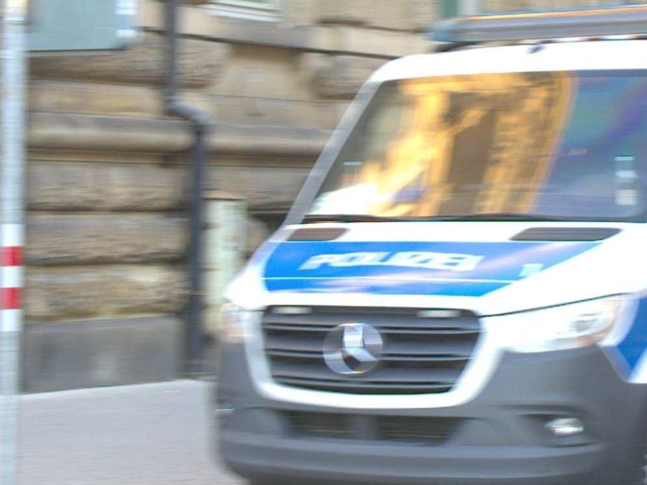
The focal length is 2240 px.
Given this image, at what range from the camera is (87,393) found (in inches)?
634

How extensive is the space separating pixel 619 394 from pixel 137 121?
839 cm

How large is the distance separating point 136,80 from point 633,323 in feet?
27.0

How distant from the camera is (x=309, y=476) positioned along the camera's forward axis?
918cm

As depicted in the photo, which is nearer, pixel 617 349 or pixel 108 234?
pixel 617 349

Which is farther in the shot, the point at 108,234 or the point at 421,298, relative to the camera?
the point at 108,234

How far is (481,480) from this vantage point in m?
8.84

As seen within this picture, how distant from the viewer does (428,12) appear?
20.6 meters

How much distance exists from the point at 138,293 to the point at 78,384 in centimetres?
91

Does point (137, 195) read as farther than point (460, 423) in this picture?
Yes

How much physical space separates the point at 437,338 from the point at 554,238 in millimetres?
797

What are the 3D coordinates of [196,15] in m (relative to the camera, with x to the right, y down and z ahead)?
(-0.98, -1.76, 17.38)

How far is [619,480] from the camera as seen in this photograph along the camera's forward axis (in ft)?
29.2

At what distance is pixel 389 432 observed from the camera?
357 inches

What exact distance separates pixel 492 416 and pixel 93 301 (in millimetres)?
7647

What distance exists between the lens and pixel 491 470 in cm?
884

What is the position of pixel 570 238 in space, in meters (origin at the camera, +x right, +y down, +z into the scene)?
(1.03, -0.02, 9.40)

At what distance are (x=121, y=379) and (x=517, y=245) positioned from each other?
7497 millimetres

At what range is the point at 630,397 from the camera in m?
8.96

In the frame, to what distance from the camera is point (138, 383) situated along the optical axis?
16.6 m

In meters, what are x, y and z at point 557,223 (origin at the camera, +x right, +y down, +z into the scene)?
(0.99, -0.08, 9.54)
